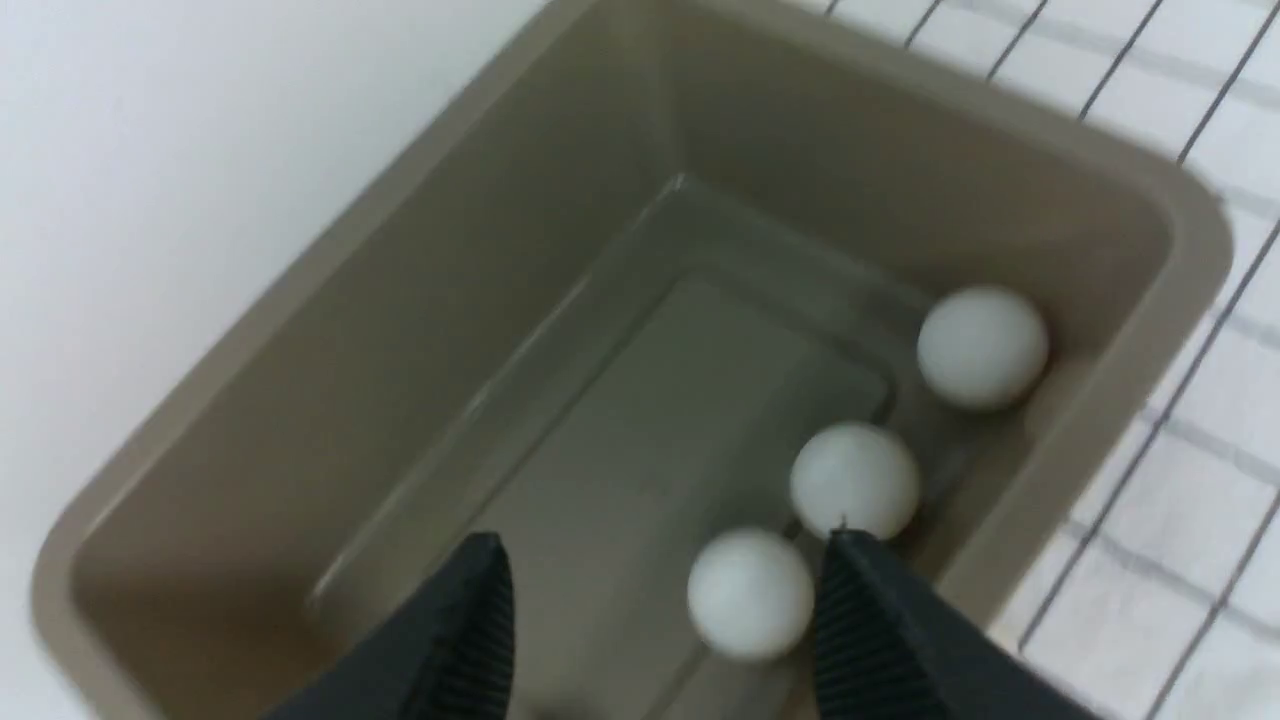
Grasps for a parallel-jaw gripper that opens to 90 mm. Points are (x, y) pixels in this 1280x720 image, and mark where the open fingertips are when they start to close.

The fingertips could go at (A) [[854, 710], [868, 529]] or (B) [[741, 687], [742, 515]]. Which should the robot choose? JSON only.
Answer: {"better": "B", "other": "misses"}

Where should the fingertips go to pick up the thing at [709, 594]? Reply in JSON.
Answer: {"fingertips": [[741, 688], [764, 515]]}

